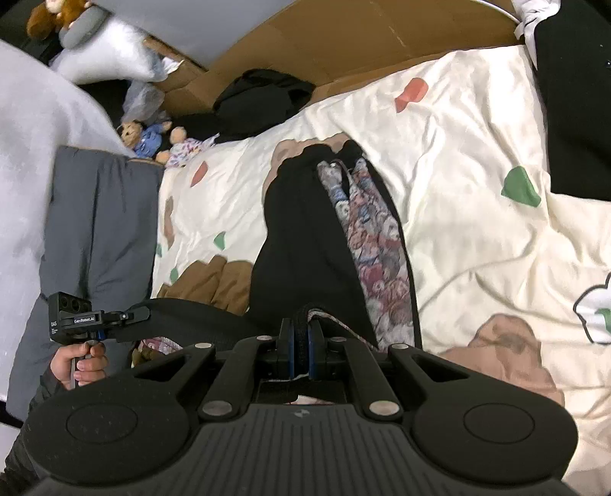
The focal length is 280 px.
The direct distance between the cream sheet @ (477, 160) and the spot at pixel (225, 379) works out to 34.6cm.
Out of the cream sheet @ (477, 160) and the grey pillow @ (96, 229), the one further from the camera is the grey pillow.
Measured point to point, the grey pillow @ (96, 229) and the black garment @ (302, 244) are 72.9cm apart.
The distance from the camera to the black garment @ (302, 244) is 37.5cm.
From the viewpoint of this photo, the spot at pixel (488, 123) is 27.3cm away.
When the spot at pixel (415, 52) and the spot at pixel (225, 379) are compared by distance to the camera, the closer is the spot at pixel (225, 379).
